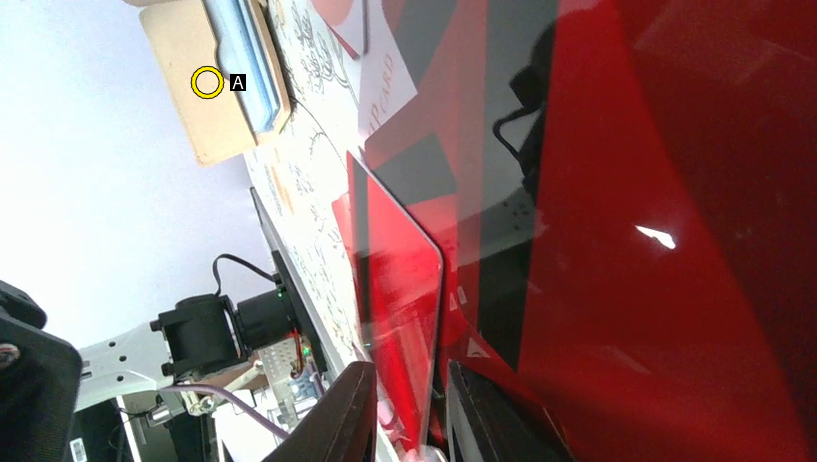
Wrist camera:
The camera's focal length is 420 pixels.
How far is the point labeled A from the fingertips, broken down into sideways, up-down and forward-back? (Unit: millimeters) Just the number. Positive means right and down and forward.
-136, -47, 202

